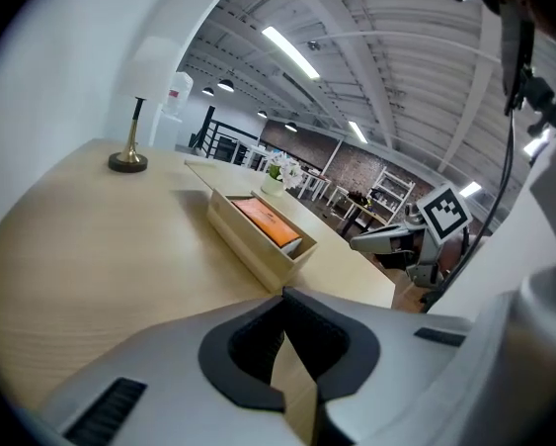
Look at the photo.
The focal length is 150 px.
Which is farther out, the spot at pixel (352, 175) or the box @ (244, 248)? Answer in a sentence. Comparing the spot at pixel (352, 175) with the box @ (244, 248), the object at greater depth is the spot at pixel (352, 175).
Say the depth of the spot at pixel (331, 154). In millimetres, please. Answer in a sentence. The z-distance from the camera to the spot at pixel (331, 154) is 4470 millimetres.
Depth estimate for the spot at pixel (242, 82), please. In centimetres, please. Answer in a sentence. In this image, the depth of the spot at pixel (242, 82) is roughly 368.5 centimetres.
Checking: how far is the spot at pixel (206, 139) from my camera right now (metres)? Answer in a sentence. The camera is separated from the spot at pixel (206, 139) by 3.422 metres.
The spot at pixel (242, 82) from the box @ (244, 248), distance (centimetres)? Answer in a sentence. The distance of the spot at pixel (242, 82) from the box @ (244, 248) is about 585.4 centimetres.
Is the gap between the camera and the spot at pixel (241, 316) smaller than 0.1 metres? yes
